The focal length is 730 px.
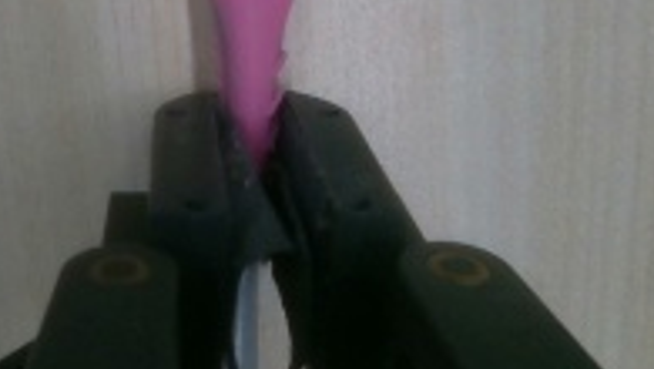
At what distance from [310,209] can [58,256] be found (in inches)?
1.92

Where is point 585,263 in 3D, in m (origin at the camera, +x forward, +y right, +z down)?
(0.136, 0.042, 0.013)

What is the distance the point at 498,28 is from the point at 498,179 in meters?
0.024

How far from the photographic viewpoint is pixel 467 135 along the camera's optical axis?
122 millimetres

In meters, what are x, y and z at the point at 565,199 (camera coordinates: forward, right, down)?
(0.131, 0.038, 0.002)

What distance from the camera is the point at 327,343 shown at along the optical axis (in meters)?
0.079

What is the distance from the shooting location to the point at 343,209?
0.249 feet

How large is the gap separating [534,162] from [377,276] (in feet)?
0.191

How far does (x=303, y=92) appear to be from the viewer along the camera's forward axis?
99 millimetres

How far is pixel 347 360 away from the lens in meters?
0.081

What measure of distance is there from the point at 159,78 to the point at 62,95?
1.5cm

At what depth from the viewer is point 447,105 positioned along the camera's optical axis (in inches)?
4.71

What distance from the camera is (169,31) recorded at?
0.102 meters

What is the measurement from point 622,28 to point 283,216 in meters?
0.069

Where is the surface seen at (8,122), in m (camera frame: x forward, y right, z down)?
(0.100, -0.046, -0.009)

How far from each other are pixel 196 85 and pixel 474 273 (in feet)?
0.136

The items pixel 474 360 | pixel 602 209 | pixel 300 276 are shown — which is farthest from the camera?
pixel 602 209

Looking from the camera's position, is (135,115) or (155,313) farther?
(135,115)

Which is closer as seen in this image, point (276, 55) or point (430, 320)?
point (430, 320)

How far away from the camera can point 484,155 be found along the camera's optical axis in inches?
4.88

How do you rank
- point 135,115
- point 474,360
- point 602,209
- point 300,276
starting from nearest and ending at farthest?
point 474,360
point 300,276
point 135,115
point 602,209

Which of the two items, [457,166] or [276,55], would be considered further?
[457,166]

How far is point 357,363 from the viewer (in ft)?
0.266
